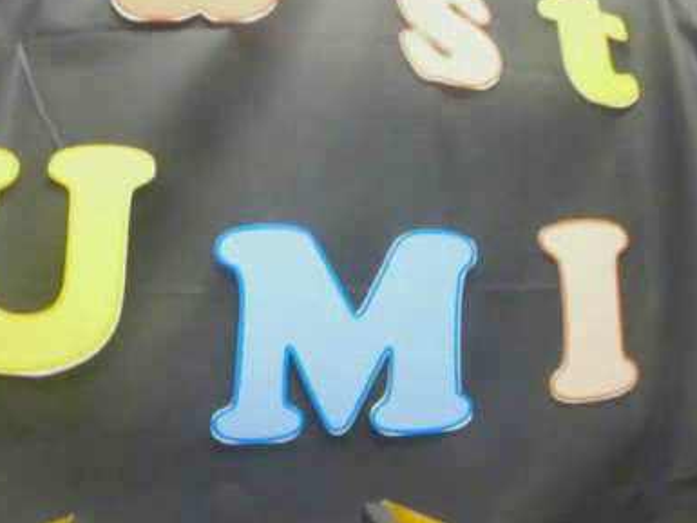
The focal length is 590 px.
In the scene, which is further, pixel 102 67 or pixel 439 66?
pixel 439 66

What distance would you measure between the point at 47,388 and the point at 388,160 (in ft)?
1.782

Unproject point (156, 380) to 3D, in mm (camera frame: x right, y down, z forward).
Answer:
(-227, 166, 659)

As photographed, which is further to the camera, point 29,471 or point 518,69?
point 518,69

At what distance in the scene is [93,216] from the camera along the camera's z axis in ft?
2.127

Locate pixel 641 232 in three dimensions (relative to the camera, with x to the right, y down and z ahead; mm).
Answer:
(439, -46, 779)

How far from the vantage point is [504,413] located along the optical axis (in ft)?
2.478

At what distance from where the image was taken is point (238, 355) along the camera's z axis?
68.0 cm

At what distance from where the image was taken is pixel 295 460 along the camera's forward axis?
69.7 centimetres

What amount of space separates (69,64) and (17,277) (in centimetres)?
32.9

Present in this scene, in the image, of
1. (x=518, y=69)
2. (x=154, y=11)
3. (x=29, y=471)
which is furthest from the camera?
(x=518, y=69)

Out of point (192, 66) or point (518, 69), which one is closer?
point (192, 66)

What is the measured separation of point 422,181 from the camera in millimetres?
758

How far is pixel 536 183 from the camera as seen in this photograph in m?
0.776

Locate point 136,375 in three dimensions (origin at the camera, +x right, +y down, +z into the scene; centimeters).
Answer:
(-25.1, 15.9, 65.2)

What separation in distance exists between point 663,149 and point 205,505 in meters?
0.877

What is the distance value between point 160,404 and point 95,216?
275 mm

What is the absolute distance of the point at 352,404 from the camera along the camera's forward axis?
700 mm

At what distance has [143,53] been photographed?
26.91 inches

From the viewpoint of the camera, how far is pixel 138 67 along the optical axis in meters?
0.681

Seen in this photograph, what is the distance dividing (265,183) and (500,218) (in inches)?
12.48

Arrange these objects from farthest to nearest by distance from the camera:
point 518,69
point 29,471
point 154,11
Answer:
point 518,69
point 154,11
point 29,471

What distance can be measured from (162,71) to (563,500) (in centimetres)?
87.6
